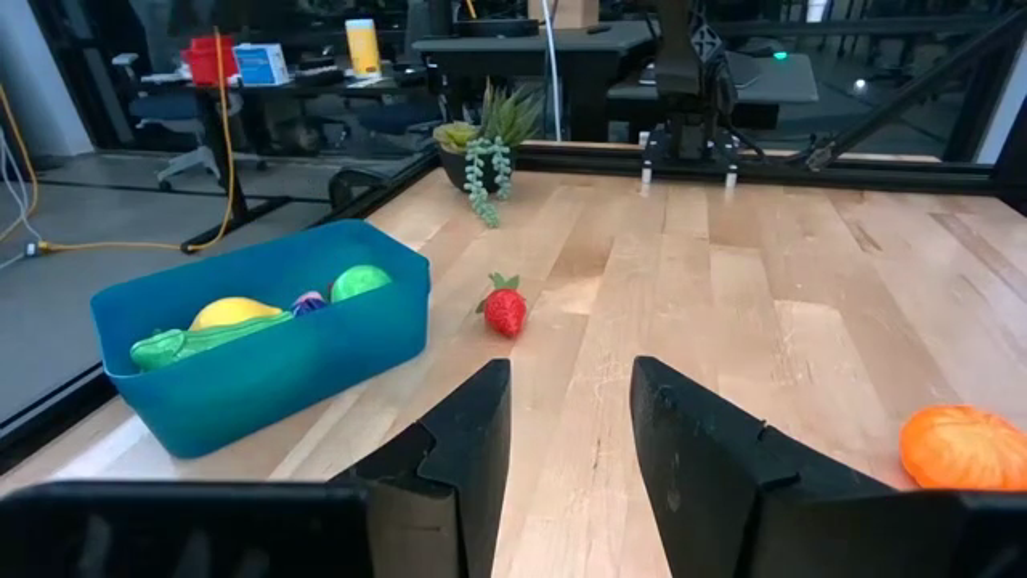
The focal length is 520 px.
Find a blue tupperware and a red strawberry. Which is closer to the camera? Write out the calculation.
Blue tupperware: at (230, 390), depth ≈ 28.5 cm
Red strawberry: at (504, 307), depth ≈ 37.9 cm
Depths: 28.5 < 37.9
Closer to the camera: blue tupperware
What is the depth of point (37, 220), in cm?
290.6
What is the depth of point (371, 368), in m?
0.341
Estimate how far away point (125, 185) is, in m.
3.467
